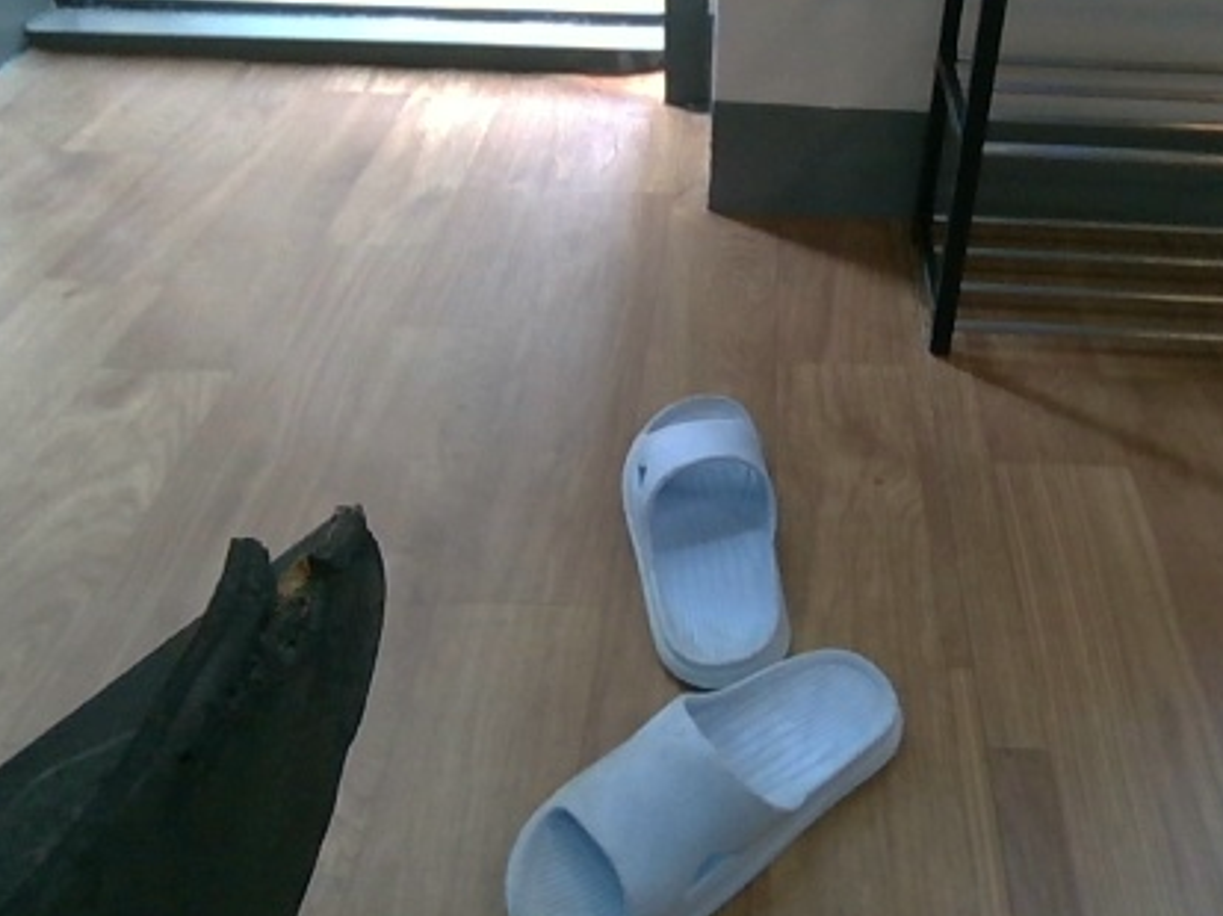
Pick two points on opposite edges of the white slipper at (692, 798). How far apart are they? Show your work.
Actual size ≈ 8.6 cm
Edges: (638, 732), (754, 873)
Apparent size = √((754 − 638)² + (873 − 732)²) = 183 px
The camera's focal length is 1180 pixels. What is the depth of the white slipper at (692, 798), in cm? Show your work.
Distance from the camera = focal length × actual size / apparent size = 1180 × 8.6 / 183 = 55.5 cm
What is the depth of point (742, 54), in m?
1.074
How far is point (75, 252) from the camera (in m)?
1.094
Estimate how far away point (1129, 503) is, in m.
0.813
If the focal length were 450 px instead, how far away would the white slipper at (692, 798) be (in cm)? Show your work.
Distance from the camera = focal length × actual size / apparent size = 450 × 8.6 / 183 = 21.1 cm
